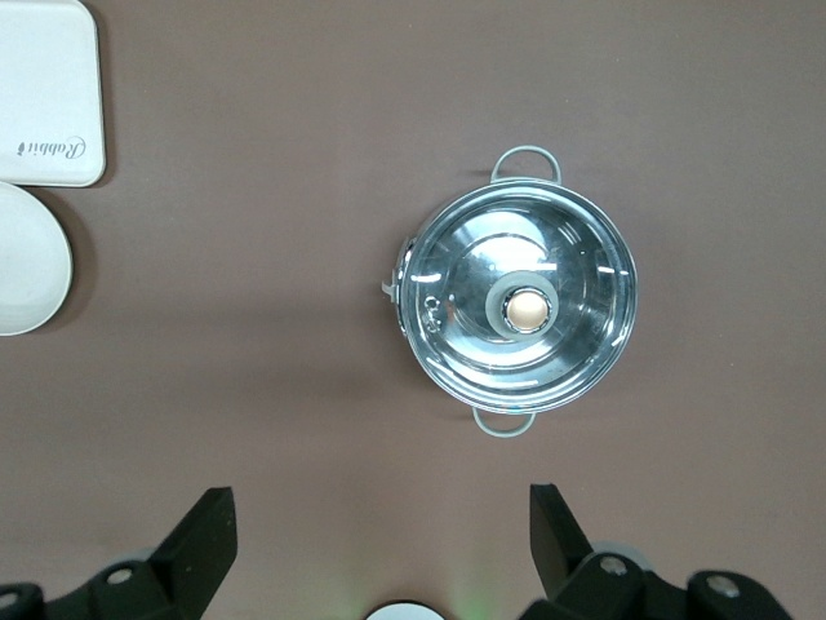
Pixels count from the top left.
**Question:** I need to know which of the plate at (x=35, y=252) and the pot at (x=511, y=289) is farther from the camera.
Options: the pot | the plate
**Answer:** the plate

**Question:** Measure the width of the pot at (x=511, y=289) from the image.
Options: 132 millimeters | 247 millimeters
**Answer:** 247 millimeters

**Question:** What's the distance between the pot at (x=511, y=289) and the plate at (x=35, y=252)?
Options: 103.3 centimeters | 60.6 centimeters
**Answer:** 60.6 centimeters

